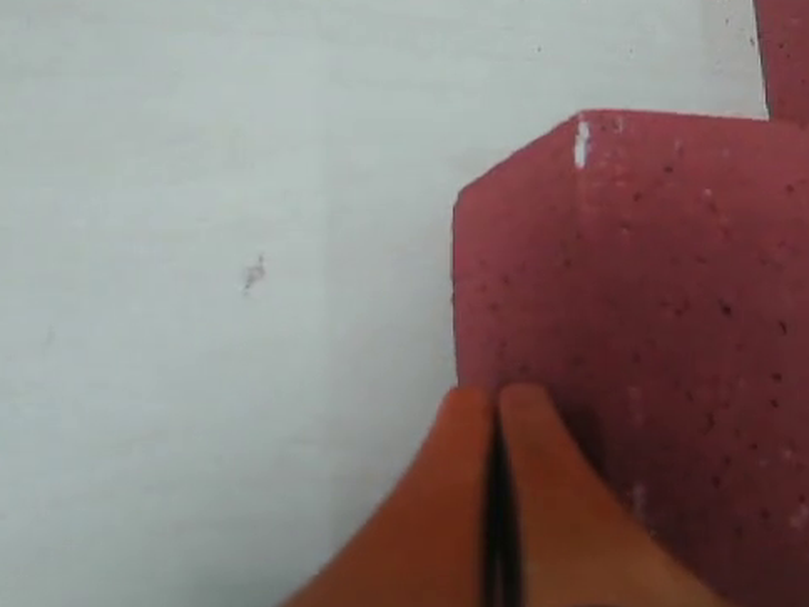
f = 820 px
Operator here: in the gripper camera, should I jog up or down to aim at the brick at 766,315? up
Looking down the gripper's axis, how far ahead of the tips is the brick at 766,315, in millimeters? 13 millimeters
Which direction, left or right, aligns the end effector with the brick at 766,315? right
